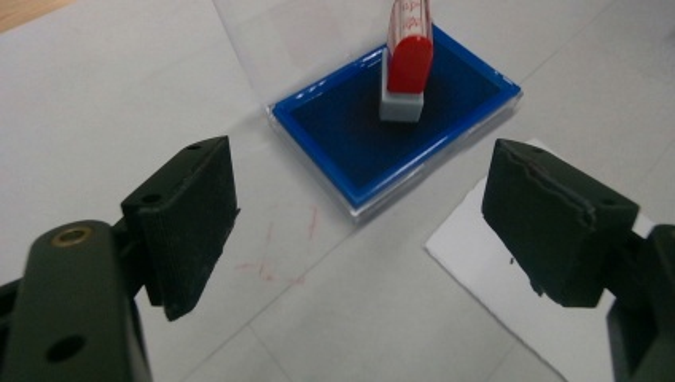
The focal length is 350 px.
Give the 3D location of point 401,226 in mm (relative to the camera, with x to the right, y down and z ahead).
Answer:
(35, 19, 188)

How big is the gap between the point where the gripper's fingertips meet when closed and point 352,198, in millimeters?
71

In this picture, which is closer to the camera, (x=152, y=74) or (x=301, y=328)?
(x=301, y=328)

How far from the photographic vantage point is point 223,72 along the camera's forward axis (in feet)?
0.798

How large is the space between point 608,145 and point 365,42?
175 mm

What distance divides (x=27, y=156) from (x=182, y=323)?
149mm

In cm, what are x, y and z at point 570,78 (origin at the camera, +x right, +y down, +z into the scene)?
(16.3, -7.9, 23.9)

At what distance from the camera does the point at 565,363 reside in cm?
15.6

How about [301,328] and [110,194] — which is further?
[110,194]

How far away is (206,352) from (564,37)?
317mm

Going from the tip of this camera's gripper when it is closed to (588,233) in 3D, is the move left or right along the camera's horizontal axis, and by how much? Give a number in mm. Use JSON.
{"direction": "right", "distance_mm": 47}

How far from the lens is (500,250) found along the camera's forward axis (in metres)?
0.180

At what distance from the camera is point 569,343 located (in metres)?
0.160

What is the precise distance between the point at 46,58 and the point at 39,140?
0.077 metres

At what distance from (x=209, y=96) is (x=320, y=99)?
0.080 meters

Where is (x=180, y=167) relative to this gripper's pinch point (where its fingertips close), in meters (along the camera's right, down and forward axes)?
(-0.044, -0.001, -0.021)

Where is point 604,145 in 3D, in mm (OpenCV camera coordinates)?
(166, -28, 213)

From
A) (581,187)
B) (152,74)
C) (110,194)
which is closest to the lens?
(581,187)

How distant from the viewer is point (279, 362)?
6.21 inches

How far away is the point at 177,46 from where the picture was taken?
0.256 metres

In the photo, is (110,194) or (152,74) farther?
(152,74)

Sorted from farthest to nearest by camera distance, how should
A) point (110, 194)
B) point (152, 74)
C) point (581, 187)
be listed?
point (152, 74), point (110, 194), point (581, 187)

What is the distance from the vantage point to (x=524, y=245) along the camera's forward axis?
9.0 centimetres

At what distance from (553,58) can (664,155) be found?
0.311ft

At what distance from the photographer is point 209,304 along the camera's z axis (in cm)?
17.0

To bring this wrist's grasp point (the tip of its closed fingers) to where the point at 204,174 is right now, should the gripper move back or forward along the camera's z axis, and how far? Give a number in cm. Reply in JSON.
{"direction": "back", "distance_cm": 2.0}

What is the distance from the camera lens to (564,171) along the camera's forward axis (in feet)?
0.278
